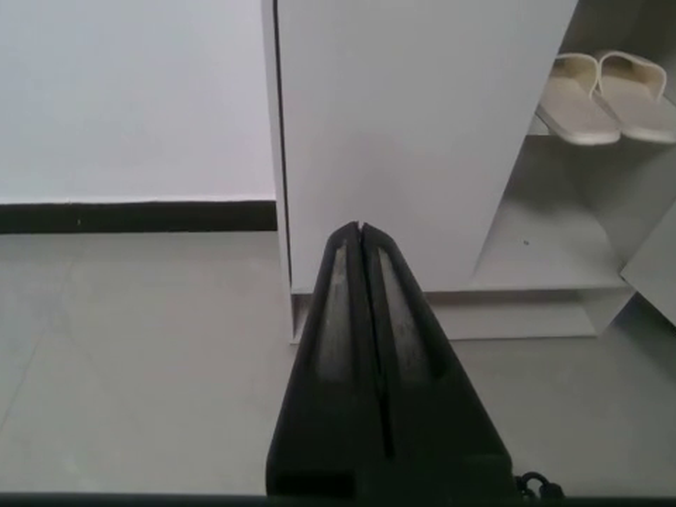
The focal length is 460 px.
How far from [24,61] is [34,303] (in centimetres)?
32.1

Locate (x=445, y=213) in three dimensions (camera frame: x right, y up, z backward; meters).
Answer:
(0.103, 0.039, -0.447)

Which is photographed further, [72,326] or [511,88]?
[72,326]

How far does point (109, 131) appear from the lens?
596 millimetres

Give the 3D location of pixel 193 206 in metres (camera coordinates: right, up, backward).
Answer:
(-0.220, 0.072, -0.682)

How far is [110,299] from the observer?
0.63 metres

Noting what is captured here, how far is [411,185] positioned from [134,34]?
0.37m

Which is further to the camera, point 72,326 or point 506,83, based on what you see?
point 72,326

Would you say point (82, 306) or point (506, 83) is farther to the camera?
point (82, 306)

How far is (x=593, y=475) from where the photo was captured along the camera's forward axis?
1.751ft

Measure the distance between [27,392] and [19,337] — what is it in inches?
3.36

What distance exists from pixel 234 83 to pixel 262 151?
0.10 m

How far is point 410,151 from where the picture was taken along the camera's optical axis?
391 mm

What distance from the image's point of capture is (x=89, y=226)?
687 millimetres

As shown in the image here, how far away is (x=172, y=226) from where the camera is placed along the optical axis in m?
0.70

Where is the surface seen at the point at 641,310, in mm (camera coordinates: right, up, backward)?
(445, -84, -680)

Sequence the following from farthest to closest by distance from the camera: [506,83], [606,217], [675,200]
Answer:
[606,217], [675,200], [506,83]

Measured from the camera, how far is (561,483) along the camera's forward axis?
20.94 inches

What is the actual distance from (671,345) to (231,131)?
681 millimetres

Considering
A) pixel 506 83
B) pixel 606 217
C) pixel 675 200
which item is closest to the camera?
pixel 506 83

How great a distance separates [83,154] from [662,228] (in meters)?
0.72

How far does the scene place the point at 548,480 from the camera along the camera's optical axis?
532mm

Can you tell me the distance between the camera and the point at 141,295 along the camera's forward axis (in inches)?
25.18
